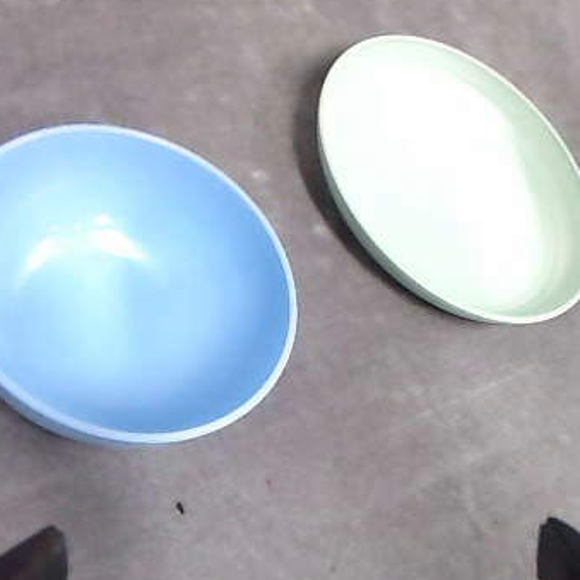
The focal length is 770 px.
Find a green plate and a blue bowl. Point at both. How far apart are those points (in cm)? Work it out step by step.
Green plate: at (457, 185), depth ≈ 48.9 cm
Blue bowl: at (118, 296), depth ≈ 34.3 cm
Difference in the image plane ≈ 19.6 cm
Depth difference = 48.9 − 34.3 = 14.6 cm
Straight-line distance = √(difference in the image plane² + depth difference²) = √(19.6² + 14.6²) = 24.4 cm
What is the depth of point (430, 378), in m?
0.418
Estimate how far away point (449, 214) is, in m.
0.476
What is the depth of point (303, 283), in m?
0.406
